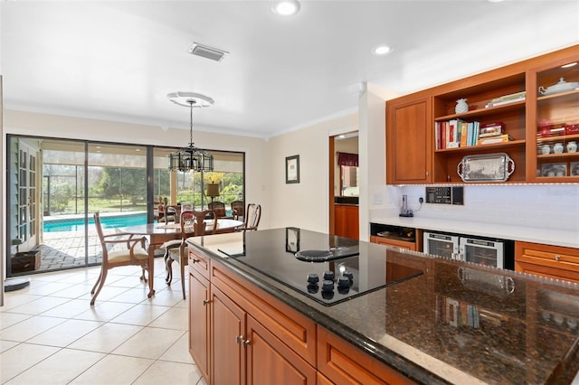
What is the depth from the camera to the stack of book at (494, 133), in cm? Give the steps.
Edges: (477, 141), (511, 138)
Physical size across the line of sight ≈ 33.1 cm
Apparent size = √((511 − 477)² + (141 − 138)²) = 34 px
Focal length ≈ 290 px
Depth = focal length × physical size ÷ apparent size = 290 × 33.1 ÷ 34 = 282.3 cm
